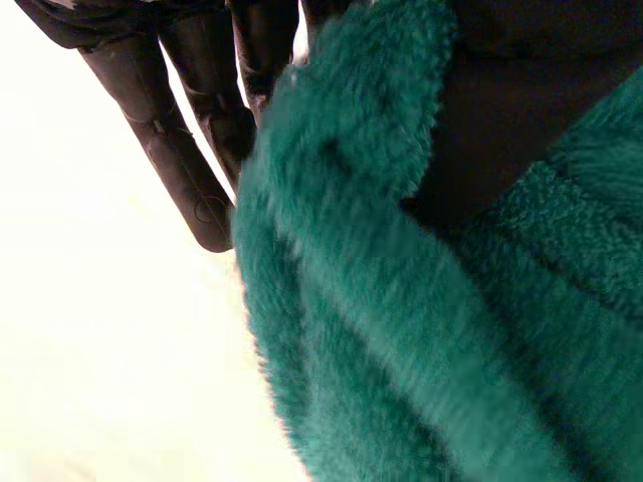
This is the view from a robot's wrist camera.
Depth-wise, pixel (292, 467) or pixel (95, 243): which comes first?
pixel (292, 467)
Depth-wise, pixel (108, 413) or pixel (61, 276): which comes first?
pixel (108, 413)
Depth-wise, pixel (60, 109) or pixel (26, 390): which comes first?
pixel (26, 390)
How far back from the lens is pixel (125, 433)? I need it in cm. Digits only.
43.0
How far does pixel (26, 390) sit from pixel (125, 433)? I need it in cm. Digits only.
12.5
Quick check: how far is pixel (108, 413) from pixel (95, 243)? I need it in cm. Digits only.
22.5
